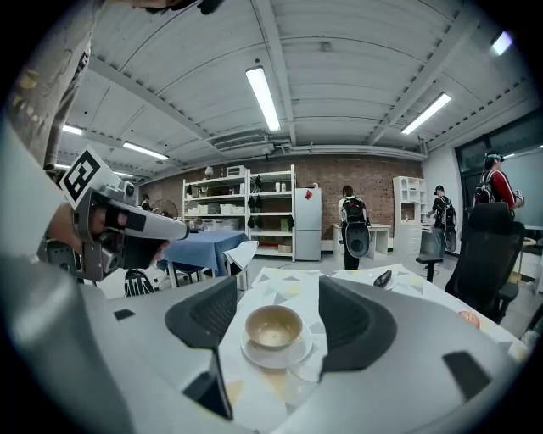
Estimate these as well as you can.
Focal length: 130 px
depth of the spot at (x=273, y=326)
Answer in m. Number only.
0.23
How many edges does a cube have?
A cube has twelve edges.
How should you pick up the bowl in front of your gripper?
Gently, by its rim, keeping it level.
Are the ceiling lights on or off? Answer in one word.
On
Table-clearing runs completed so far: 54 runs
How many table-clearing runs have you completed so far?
I have completed 54 runs so far.
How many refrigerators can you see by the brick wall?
There is one refrigerator by the brick wall.
